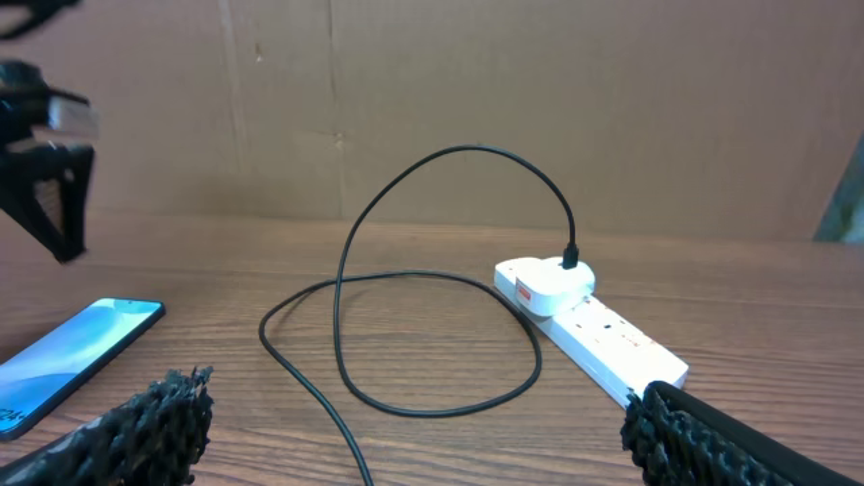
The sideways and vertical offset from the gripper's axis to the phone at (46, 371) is 30.5 cm to the left and 16.7 cm down.
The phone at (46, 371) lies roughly 40.0 cm from the fingertips.
